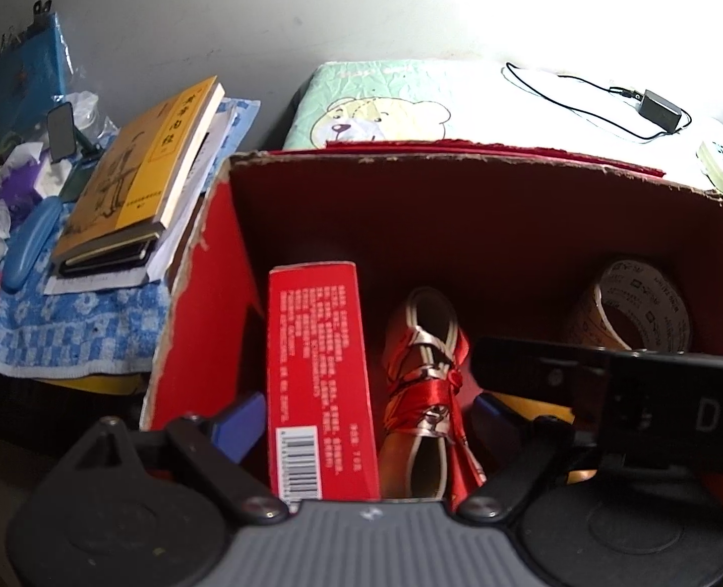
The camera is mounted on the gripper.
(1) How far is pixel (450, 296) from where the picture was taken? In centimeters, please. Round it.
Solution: 25 cm or so.
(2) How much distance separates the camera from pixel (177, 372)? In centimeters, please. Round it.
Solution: It's roughly 13 cm from the lens.
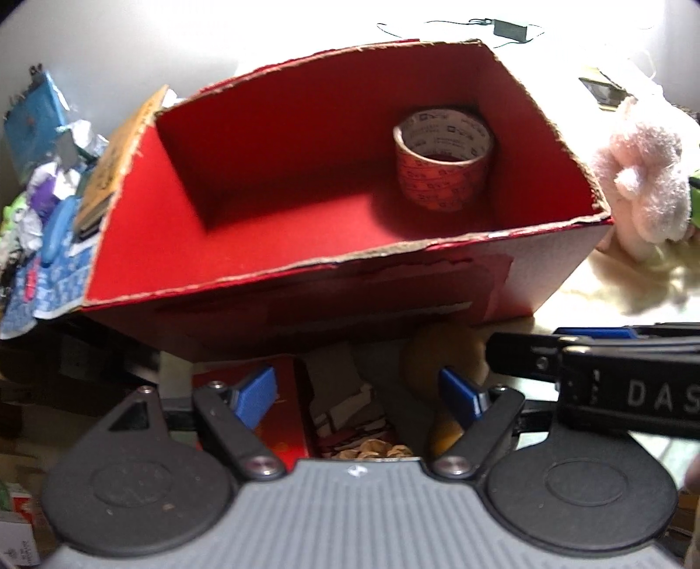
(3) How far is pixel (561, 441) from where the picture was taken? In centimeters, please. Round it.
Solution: 6 cm or so.
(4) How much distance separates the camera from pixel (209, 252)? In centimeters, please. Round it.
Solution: It's roughly 29 cm from the lens.
